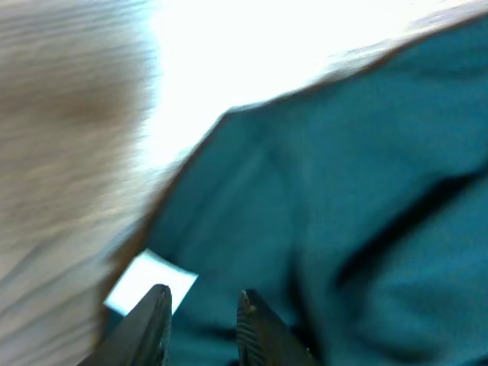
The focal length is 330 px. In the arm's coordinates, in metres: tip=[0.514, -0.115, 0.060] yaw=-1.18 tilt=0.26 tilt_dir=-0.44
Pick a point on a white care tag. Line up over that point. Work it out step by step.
White care tag: at (149, 270)
Where the gripper would land: (178, 217)
Error right in the picture: about -0.014 m
Error up in the picture: about -0.026 m
Picture right, in the arm's axes = (cos(yaw), sin(yaw)) = (cos(-1.18), sin(-1.18)) = (0.381, -0.925)
Picture up, in the arm's axes = (-sin(yaw), cos(yaw)) = (0.925, 0.381)
Move = error right * picture right + error up * picture up = -0.014 * (0.381, -0.925) + (-0.026) * (0.925, 0.381) = (-0.029, 0.003) m
Goal = tip + move = (0.514, -0.115) + (-0.029, 0.003) = (0.485, -0.112) m
Length of the move = sqrt((-0.029)^2 + 0.003^2) = 0.029 m
Lined up before moving (within 0.02 m)? 0.029 >= 0.02, so no
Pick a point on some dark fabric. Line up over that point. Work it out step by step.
Dark fabric: at (371, 150)
Where the gripper would land: (178, 217)
Error right in the picture: about 0.099 m
Error up in the picture: about 0.030 m
Picture right, in the arm's axes = (cos(yaw), sin(yaw)) = (cos(-1.18), sin(-1.18)) = (0.381, -0.925)
Picture up, in the arm's axes = (-sin(yaw), cos(yaw)) = (0.925, 0.381)
Move = error right * picture right + error up * picture up = 0.099 * (0.381, -0.925) + 0.030 * (0.925, 0.381) = (0.065, -0.080) m
Goal = tip + move = (0.514, -0.115) + (0.065, -0.080) = (0.579, -0.195) m
Length of the move = sqrt(0.065^2 + (-0.080)^2) = 0.103 m
Lined up before moving (within 0.02 m)? 0.103 >= 0.02, so no
